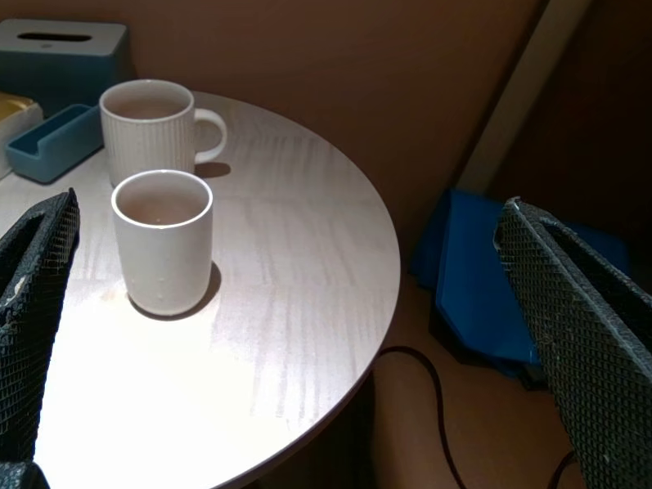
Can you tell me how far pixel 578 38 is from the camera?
0.708 metres

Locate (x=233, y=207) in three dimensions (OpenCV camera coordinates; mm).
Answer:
(-95, -38, 529)

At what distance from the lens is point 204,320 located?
41.4 centimetres

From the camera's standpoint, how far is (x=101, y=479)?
12.22 inches

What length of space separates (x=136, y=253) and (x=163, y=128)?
0.157m

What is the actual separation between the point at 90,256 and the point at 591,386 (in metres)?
0.439

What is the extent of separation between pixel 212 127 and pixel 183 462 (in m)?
0.373

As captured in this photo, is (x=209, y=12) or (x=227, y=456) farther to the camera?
(x=209, y=12)

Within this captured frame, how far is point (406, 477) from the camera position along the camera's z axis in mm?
681

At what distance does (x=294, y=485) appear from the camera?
3.297 ft

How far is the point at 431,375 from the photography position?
0.780 metres

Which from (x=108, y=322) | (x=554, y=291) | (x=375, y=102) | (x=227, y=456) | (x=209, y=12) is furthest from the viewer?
(x=375, y=102)

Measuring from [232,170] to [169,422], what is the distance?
0.310m

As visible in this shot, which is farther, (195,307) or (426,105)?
(426,105)

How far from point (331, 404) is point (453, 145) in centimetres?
58.6

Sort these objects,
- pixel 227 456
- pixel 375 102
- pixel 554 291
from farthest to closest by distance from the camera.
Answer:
pixel 375 102
pixel 227 456
pixel 554 291

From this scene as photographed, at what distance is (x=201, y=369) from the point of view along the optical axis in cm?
38.0

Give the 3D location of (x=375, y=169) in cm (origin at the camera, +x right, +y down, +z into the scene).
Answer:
(7.8, -12.2, 87.1)

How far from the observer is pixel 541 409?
2.490ft

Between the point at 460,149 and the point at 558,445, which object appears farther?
the point at 460,149

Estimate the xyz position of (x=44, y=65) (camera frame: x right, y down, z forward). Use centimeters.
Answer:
(-32.2, -20.6, 55.6)

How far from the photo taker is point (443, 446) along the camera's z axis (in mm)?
706

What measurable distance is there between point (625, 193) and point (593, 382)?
853 millimetres
